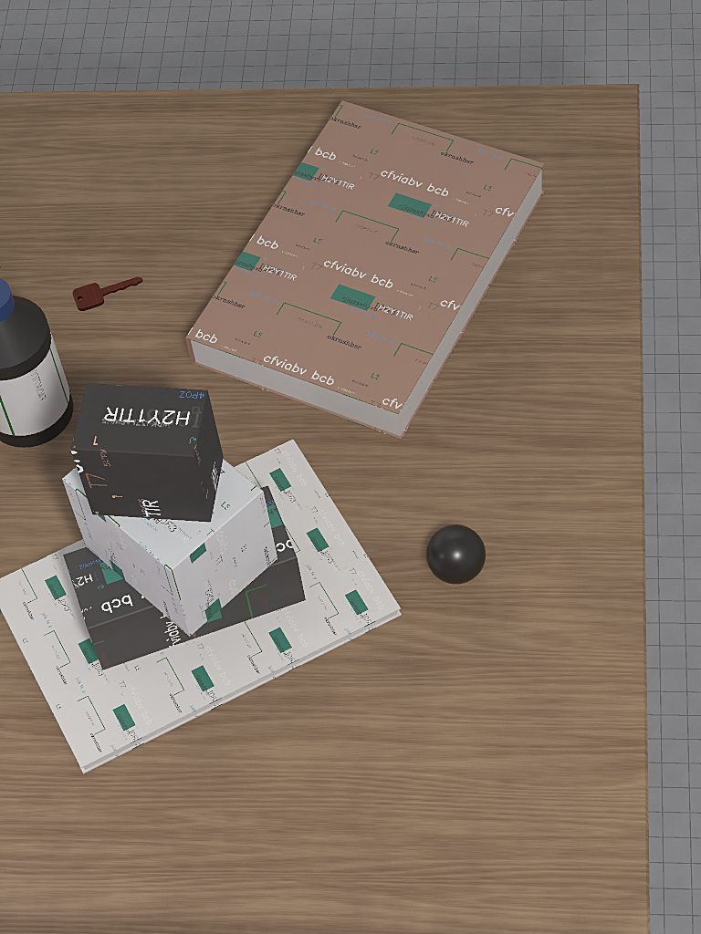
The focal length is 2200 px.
Q: Identify whichever of the box near (148, 451) and the key near (97, 294) lies farther from the camera.
A: the key
Q: dist the ball near (455, 554) to the box near (148, 451) (cm)?
A: 25 cm
Q: For this image, determine the depth of the book near (368, 268). (in cm)
A: 160 cm
